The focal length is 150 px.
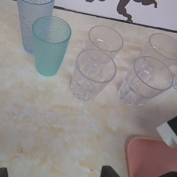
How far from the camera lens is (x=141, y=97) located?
1.196ft

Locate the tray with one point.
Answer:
(145, 155)

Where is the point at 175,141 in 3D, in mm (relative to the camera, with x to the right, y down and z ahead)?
(129, 76, 269)

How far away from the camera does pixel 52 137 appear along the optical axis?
0.300 meters

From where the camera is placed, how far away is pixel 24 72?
0.355 m

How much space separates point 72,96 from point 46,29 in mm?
158

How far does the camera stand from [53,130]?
0.308 metres

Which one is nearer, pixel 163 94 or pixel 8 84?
pixel 8 84

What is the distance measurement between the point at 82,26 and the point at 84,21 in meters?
0.028

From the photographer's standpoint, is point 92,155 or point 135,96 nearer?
point 92,155

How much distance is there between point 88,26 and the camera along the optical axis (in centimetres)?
52.6

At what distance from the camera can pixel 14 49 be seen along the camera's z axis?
0.381 meters

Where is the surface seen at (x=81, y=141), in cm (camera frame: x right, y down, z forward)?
(-1.6, 10.3, 31.6)

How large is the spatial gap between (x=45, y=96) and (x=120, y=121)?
0.183m

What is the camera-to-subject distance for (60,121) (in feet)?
1.060

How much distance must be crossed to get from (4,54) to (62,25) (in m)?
0.175

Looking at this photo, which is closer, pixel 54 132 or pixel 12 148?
pixel 12 148

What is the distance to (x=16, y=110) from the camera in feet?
0.984
